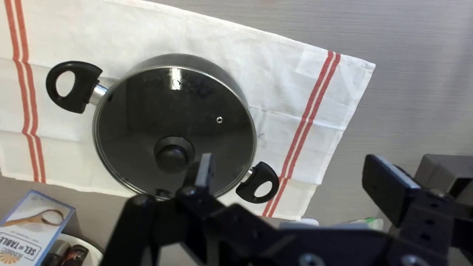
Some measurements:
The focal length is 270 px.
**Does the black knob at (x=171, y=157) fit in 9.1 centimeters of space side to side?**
Yep.

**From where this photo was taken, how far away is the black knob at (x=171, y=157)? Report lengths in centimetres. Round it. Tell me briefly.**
37 centimeters, roughly.

